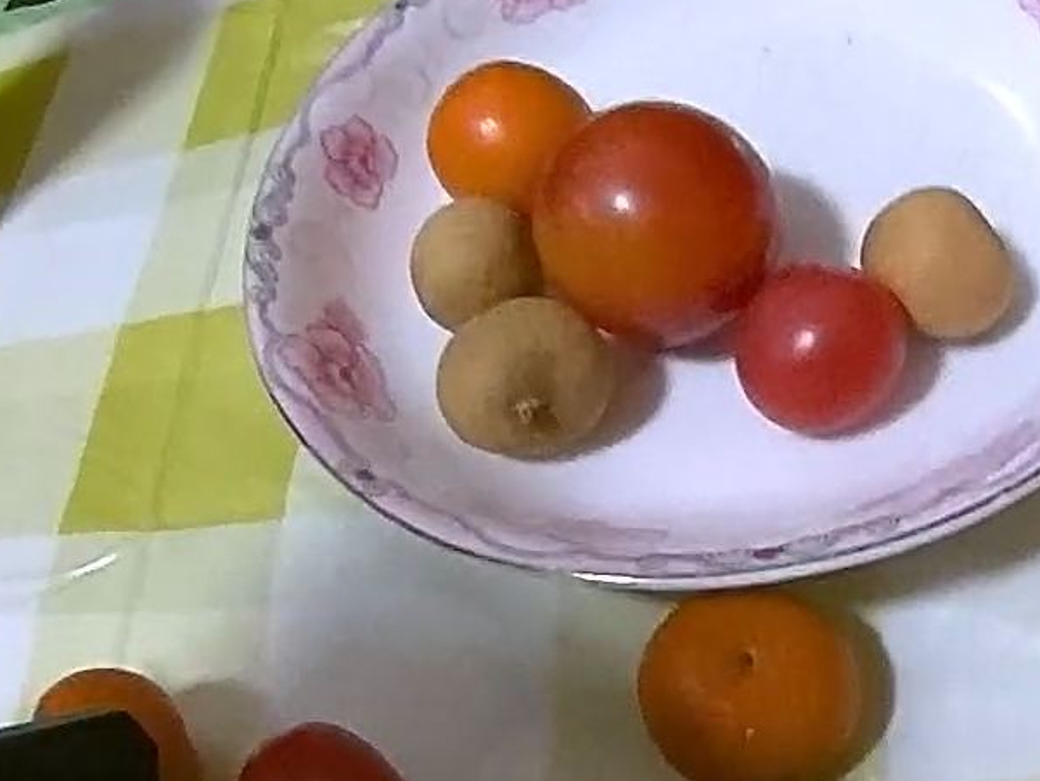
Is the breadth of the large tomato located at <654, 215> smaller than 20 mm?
No.
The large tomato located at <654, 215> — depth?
Approximately 208 mm.
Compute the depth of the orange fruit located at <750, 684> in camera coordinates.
Approximately 187 mm.
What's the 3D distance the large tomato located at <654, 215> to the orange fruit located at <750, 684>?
Approximately 79 mm.
